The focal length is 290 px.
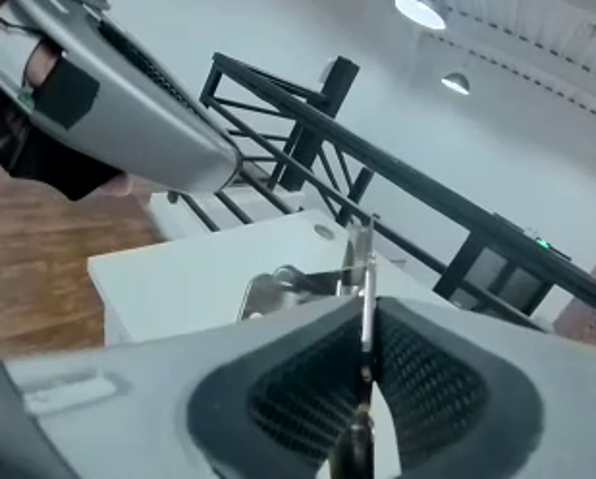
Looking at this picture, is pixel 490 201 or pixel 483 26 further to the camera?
pixel 490 201

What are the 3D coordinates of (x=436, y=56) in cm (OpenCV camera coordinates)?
(256.5, -342.6, 435.4)

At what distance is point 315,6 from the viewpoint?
258.6 centimetres

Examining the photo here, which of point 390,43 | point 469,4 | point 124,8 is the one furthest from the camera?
point 390,43

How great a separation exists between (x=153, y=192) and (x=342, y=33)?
9.890 feet

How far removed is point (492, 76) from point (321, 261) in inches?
217.36

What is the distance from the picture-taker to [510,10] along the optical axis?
200.9 centimetres

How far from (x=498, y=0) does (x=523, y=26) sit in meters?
0.52

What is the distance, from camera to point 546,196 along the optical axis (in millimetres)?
4030

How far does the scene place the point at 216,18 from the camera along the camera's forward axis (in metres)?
2.16

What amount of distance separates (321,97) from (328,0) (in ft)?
5.83

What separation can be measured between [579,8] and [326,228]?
8.428ft

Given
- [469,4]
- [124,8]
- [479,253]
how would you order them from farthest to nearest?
[469,4]
[124,8]
[479,253]

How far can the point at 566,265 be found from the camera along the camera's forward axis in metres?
0.62

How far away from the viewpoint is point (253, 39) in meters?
2.53

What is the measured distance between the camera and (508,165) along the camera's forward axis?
428.0 centimetres

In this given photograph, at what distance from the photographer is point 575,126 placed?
3.31 meters

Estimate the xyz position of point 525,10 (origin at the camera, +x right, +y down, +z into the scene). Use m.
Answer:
(2.374, -2.365, 1.822)

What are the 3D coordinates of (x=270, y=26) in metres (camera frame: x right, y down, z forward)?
(-0.393, -2.124, 2.513)

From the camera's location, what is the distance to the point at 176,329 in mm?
407

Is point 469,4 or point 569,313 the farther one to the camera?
point 569,313

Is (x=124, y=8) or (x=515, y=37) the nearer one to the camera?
(x=124, y=8)

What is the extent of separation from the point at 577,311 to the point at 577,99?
4025mm
